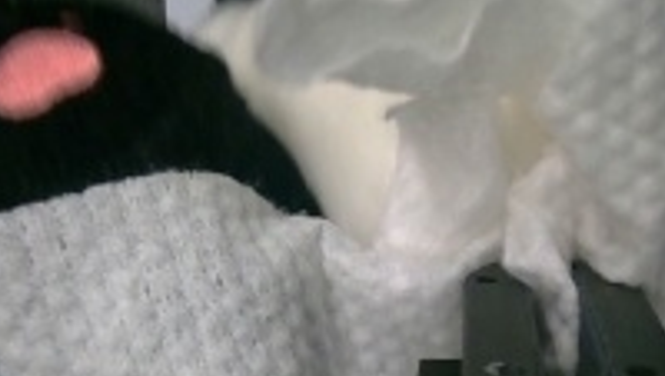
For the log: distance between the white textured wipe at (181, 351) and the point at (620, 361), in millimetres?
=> 63 mm.
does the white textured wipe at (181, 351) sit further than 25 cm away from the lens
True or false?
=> False.
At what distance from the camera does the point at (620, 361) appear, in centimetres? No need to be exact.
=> 7 cm.
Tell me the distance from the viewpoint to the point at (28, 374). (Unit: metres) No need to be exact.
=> 0.12 m.
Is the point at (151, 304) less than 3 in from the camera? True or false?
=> False.
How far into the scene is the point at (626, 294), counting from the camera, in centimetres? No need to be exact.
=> 9 cm.
